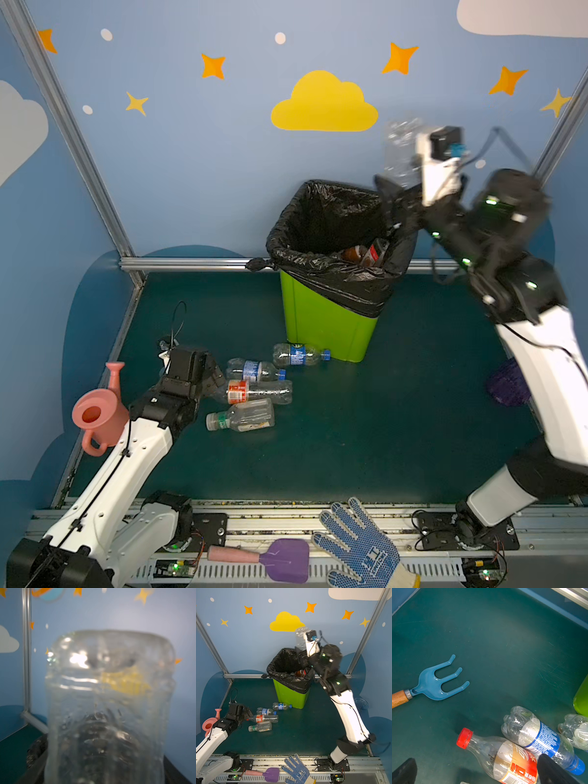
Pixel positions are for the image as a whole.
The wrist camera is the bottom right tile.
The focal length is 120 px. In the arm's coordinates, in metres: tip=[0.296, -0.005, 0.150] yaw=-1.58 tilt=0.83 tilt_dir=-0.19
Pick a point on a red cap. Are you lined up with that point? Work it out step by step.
Red cap: pixel (464, 738)
Spot straight below the gripper: (461, 749)
Gap right in the picture ~ 0.004 m
Gap up in the picture ~ 0.014 m
Picture right, in the arm's axes = (cos(yaw), sin(yaw)) = (cos(-1.58), sin(-1.58)) = (-0.009, -1.000)
Picture up, in the arm's axes = (-sin(yaw), cos(yaw)) = (1.000, -0.009)
Move = gap right * picture right + gap up * picture up = 0.004 * (-0.009, -1.000) + 0.014 * (1.000, -0.009) = (0.014, -0.004) m
Goal = tip + move = (0.296, -0.005) + (0.014, -0.004) = (0.310, -0.009) m
Length of the move = sqrt(0.014**2 + (-0.004)**2) = 0.015 m
Lined up (within 0.02 m)? 0.015 < 0.02, so yes
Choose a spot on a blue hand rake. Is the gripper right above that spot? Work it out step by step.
Blue hand rake: pixel (435, 684)
Spot straight below the gripper: (461, 749)
Gap right in the picture ~ -0.052 m
Gap up in the picture ~ 0.109 m
Picture right, in the arm's axes = (cos(yaw), sin(yaw)) = (cos(-1.58), sin(-1.58)) = (-0.009, -1.000)
Picture up, in the arm's axes = (-sin(yaw), cos(yaw)) = (1.000, -0.009)
Move = gap right * picture right + gap up * picture up = -0.052 * (-0.009, -1.000) + 0.109 * (1.000, -0.009) = (0.109, 0.051) m
Goal = tip + move = (0.296, -0.005) + (0.109, 0.051) = (0.405, 0.046) m
Length of the move = sqrt(0.109**2 + 0.051**2) = 0.120 m
Lined up (within 0.02 m)? 0.120 >= 0.02, so no
